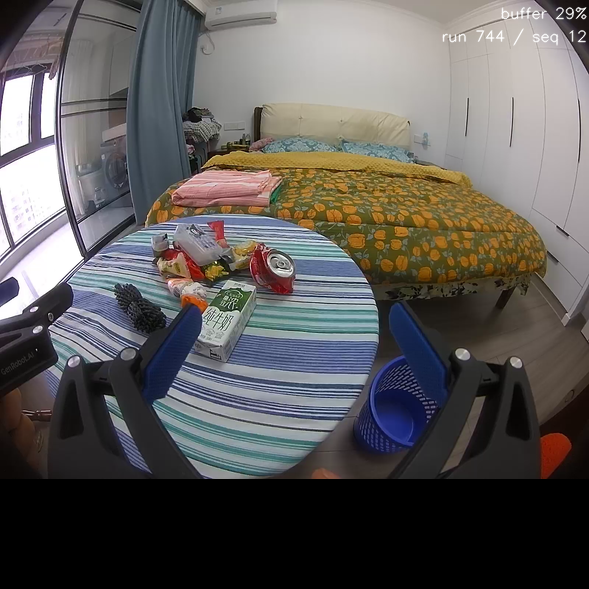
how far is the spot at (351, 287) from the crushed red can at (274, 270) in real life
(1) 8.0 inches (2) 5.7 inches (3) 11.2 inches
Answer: (2) 5.7 inches
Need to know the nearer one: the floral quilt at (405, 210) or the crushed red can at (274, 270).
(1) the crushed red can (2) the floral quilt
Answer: (1) the crushed red can
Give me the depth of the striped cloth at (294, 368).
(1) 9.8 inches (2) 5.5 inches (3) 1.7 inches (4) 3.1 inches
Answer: (1) 9.8 inches
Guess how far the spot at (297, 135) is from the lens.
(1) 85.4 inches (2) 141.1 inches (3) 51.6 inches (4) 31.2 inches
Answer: (1) 85.4 inches
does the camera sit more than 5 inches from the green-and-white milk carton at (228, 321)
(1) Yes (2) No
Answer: (1) Yes
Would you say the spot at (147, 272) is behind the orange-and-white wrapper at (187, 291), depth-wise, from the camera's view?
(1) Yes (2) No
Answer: (1) Yes
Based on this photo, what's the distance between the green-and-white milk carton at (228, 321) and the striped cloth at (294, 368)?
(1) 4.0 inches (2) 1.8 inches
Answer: (1) 4.0 inches
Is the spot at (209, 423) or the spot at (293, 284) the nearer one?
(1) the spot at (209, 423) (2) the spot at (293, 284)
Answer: (1) the spot at (209, 423)
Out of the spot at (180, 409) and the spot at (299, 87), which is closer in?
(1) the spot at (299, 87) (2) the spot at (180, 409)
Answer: (2) the spot at (180, 409)
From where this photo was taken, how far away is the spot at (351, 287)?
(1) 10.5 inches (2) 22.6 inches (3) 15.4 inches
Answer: (3) 15.4 inches
